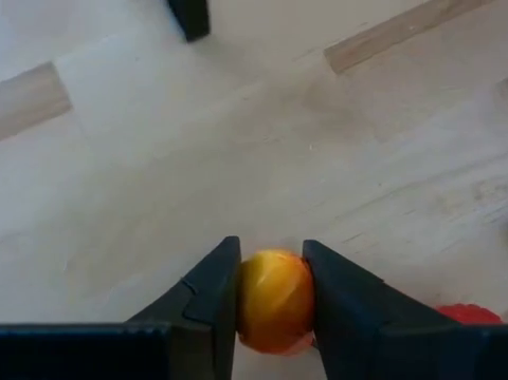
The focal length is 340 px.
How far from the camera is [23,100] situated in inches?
4.88

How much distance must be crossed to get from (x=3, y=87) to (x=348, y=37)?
0.136 m

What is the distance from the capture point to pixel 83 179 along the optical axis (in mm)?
120

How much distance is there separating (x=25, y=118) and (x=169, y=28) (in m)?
0.065

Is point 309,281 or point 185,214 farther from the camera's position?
point 185,214

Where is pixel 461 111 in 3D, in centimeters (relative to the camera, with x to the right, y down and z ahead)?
(8.1, -3.1, 13.8)

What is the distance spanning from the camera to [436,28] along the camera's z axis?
14.5 centimetres

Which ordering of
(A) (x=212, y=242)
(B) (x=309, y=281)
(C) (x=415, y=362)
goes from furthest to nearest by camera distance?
1. (A) (x=212, y=242)
2. (B) (x=309, y=281)
3. (C) (x=415, y=362)

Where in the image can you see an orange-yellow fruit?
(271,301)

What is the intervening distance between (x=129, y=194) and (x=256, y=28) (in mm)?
83

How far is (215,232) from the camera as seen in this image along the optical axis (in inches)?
4.72

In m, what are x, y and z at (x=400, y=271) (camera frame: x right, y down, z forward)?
(0.052, 0.029, 0.123)

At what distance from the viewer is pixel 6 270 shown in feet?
0.366

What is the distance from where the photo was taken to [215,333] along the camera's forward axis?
6.2 cm

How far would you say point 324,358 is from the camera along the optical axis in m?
0.087

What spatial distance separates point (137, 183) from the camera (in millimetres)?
121

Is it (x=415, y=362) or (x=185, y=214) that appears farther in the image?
(x=185, y=214)

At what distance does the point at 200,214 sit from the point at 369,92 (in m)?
0.081
